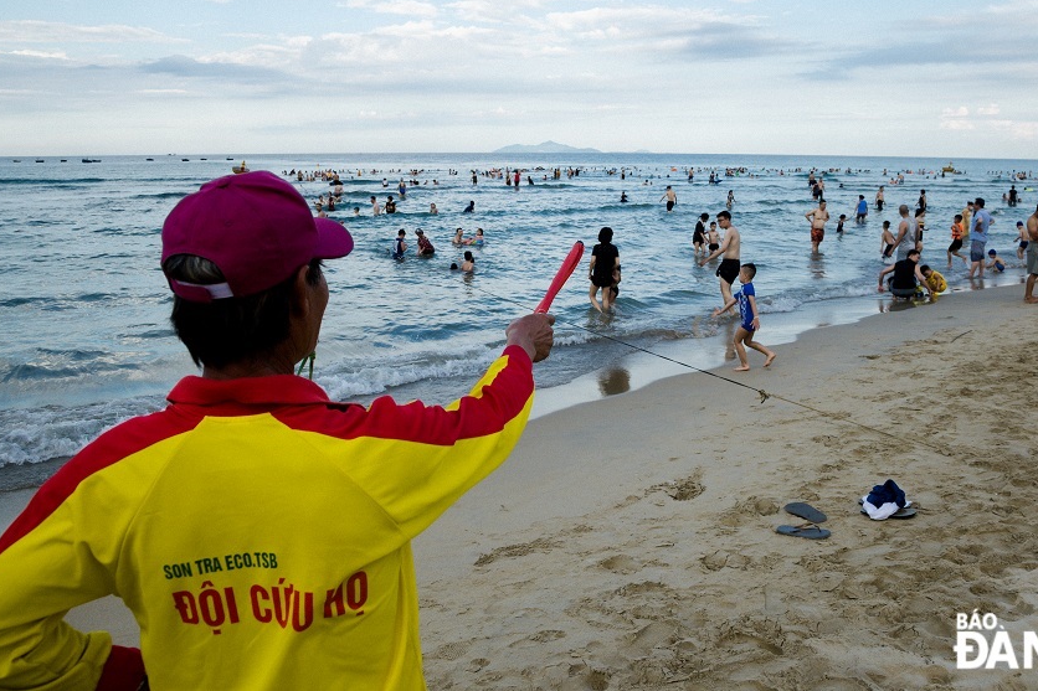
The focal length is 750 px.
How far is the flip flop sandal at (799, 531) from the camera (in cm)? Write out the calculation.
Opposite edges: (776, 528), (830, 534)
Real size ≈ 34.4 cm
Size in the image = √((830 − 776)² + (534 − 528)²) = 54 px
Depth = focal length × real size / size in the image = 750 × 34.4 / 54 = 477.8 cm
